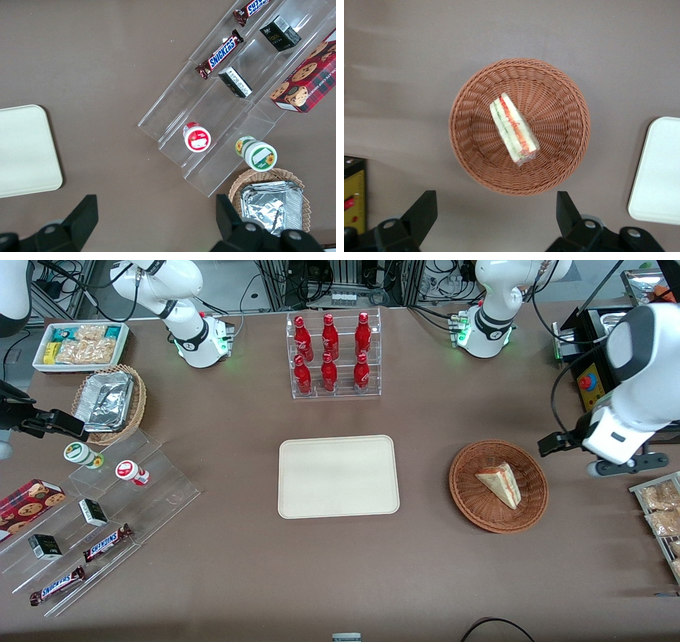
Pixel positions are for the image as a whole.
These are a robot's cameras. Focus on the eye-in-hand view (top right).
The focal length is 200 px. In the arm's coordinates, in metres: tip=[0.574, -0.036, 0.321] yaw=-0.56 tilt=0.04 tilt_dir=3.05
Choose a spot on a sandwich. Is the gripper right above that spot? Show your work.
Sandwich: pixel (513, 129)
Spot straight below the gripper: (509, 136)
Gap right in the picture ≈ 0.006 m
Gap up in the picture ≈ 0.012 m
Picture right, in the arm's axes = (cos(yaw), sin(yaw)) = (cos(-0.56), sin(-0.56)) = (0.847, -0.531)
Picture up, in the arm's axes = (-sin(yaw), cos(yaw)) = (0.531, 0.847)
Move = gap right × picture right + gap up × picture up = 0.006 × (0.847, -0.531) + 0.012 × (0.531, 0.847) = (0.011, 0.007) m
Target = tip + move = (0.574, -0.036) + (0.011, 0.007) = (0.585, -0.029) m
Length of the move = √(0.011² + 0.007²) = 0.013 m
Lined up (within 0.02 m)? 0.013 < 0.02, so yes
